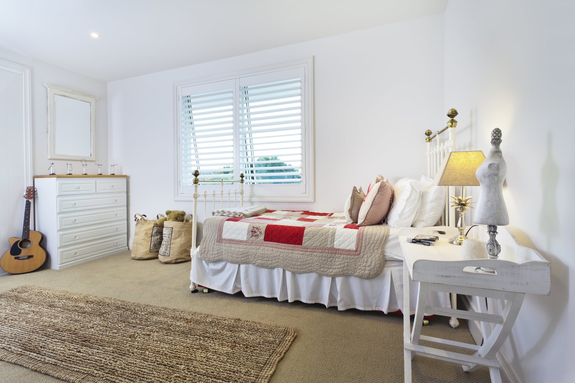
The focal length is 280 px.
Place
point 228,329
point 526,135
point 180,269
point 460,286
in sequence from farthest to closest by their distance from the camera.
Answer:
point 180,269 > point 228,329 > point 526,135 > point 460,286

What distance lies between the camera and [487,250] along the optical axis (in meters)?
1.05

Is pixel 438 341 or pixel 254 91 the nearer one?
pixel 438 341

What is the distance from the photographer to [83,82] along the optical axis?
3936mm

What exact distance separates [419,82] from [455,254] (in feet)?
6.92

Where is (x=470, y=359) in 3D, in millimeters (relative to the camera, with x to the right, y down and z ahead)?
(761, 698, 1166)

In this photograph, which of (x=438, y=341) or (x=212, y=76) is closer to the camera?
(x=438, y=341)

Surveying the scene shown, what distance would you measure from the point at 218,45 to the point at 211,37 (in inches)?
7.2

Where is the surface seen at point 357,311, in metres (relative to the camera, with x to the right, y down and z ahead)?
(0.52, 0.89, 2.09)

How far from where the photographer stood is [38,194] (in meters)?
3.30

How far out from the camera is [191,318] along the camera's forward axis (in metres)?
1.96

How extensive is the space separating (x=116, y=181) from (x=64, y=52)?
5.39 feet

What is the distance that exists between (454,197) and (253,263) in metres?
1.50

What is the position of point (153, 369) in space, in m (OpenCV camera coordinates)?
(-0.67, 0.90, 1.41)

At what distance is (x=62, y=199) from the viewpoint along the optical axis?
3.22 m

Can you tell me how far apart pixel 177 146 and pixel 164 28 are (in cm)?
144

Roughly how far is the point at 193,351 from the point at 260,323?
462 millimetres

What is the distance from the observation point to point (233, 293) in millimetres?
2352

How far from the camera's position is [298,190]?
127 inches

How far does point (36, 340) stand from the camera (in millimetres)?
1679

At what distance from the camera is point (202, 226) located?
3.72 metres

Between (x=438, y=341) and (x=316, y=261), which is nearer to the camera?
(x=438, y=341)

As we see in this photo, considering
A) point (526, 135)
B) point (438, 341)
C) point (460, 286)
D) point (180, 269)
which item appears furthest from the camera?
point (180, 269)
